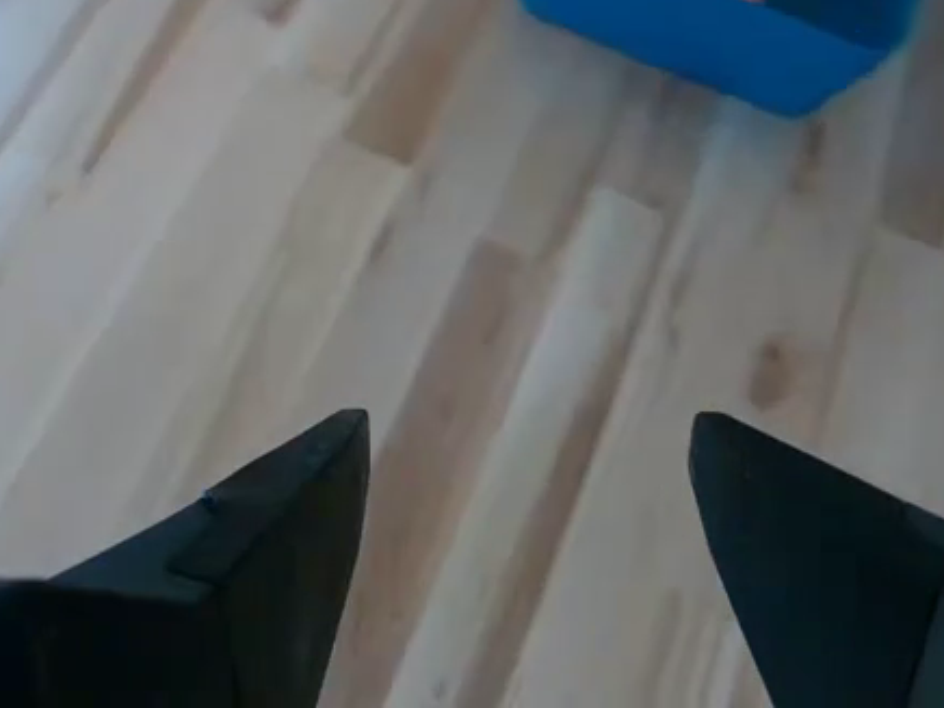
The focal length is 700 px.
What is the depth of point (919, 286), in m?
0.35
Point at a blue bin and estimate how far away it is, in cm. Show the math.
Location: (780, 50)
Edges: (553, 22), (910, 22)
Span in the image = 910 - 553 = 357 px
Real span ~ 16.5 cm
Depth = focal length * real span / span in the image = 700 * 16.5 / 357 = 32.4 cm
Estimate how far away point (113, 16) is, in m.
0.35
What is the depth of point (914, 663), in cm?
6.1
